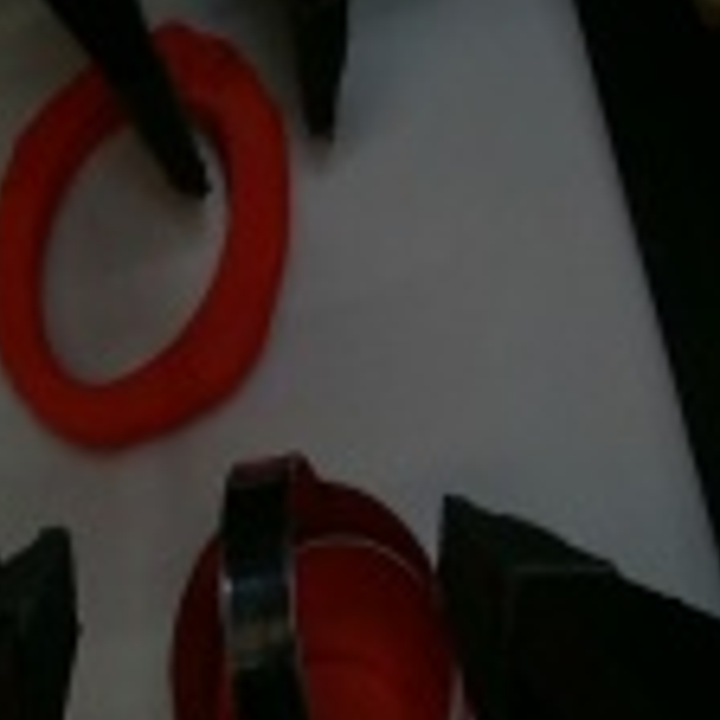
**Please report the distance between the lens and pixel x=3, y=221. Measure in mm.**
Looks like 238 millimeters.

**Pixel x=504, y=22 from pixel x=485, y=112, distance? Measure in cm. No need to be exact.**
Somewhere around 2 centimeters.

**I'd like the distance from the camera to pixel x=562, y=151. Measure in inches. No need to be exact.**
Approximately 10 inches.

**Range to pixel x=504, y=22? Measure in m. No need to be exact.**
I'd estimate 0.25 meters.

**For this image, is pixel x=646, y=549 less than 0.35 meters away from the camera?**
Yes

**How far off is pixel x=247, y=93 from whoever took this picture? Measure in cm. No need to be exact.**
Roughly 24 centimeters from the viewpoint.

